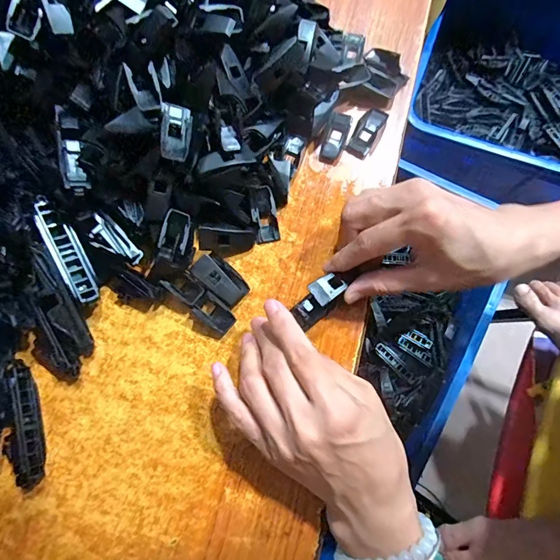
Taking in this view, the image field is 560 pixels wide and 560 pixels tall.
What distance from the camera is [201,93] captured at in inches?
10.54

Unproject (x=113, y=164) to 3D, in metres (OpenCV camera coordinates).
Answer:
(-0.109, -0.076, 0.250)

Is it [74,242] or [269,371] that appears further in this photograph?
[74,242]

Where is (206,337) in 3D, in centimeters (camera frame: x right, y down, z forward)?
(-5.3, 4.2, 27.8)

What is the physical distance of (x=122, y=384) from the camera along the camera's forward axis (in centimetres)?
27.3

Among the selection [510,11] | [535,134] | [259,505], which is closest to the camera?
[259,505]

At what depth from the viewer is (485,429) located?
79.5 centimetres

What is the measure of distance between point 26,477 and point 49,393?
0.177 feet

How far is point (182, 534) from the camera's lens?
0.818ft

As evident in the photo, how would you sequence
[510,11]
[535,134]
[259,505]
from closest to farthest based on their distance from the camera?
[259,505] < [535,134] < [510,11]

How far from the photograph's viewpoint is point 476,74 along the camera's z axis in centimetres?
71.1

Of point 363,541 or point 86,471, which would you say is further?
point 86,471

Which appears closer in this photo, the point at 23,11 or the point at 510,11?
the point at 23,11

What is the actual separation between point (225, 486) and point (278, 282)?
0.144 meters

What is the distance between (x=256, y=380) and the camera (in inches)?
8.88

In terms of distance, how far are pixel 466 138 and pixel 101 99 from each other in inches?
22.90

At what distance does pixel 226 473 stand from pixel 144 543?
0.221 ft

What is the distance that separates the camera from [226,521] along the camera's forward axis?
249 mm

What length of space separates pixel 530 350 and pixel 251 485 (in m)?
0.475

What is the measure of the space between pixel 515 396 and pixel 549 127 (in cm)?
47.2

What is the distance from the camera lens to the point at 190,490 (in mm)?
255

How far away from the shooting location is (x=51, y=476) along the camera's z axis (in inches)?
10.21

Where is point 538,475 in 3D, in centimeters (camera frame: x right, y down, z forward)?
(29.0, 22.0, 42.8)
